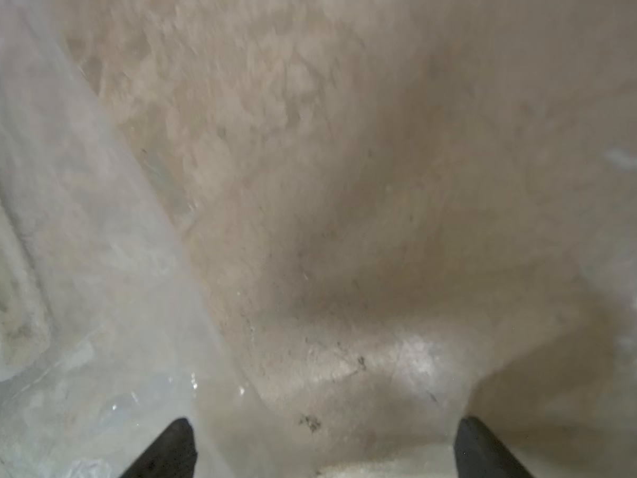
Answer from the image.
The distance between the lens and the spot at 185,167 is 12.8 cm.
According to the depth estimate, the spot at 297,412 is 13.0 cm from the camera.
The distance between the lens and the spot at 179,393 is 15.8 cm.
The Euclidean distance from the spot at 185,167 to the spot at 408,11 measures 8.6 cm.
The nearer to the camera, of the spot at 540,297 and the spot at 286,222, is the spot at 540,297.
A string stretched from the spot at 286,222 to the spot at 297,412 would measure 6.6 cm.
